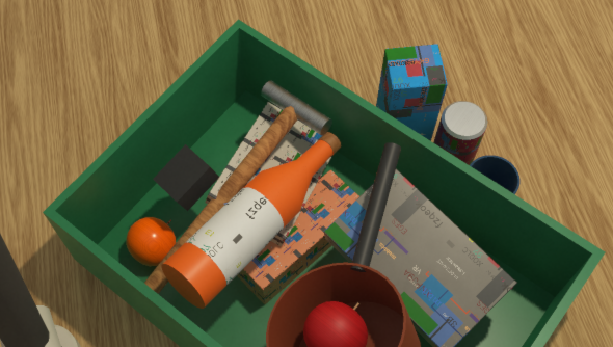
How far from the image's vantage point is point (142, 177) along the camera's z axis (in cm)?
119.6

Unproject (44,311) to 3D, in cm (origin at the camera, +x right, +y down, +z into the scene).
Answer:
(-34.3, 18.0, 104.1)

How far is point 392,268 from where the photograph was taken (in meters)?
1.05

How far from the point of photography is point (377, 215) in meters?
1.00

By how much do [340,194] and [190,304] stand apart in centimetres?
26.9

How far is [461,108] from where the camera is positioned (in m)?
1.17

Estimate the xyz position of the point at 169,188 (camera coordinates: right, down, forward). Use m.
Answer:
(-0.186, 0.021, 1.088)

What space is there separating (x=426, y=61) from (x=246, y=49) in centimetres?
28.1

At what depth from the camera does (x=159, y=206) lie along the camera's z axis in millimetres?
1230

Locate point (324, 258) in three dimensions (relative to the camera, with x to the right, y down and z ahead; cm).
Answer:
(2.7, 12.5, 119.3)

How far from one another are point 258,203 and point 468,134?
329mm

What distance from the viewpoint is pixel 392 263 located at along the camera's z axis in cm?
104.8

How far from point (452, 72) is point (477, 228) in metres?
0.31

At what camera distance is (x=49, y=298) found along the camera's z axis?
1.16m

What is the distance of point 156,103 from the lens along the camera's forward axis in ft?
3.67

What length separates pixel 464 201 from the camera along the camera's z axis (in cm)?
113.0
